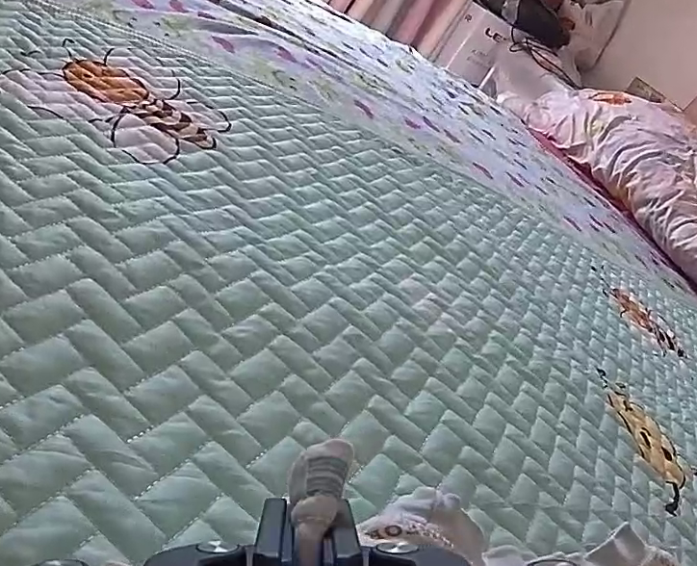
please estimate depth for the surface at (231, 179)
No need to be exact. about 406 mm
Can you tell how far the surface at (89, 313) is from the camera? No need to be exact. about 239 mm
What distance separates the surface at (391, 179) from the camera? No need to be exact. about 580 mm
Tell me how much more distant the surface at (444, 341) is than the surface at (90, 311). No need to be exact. about 147 mm
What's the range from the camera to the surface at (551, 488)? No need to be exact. about 326 mm
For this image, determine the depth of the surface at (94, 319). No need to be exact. about 238 mm
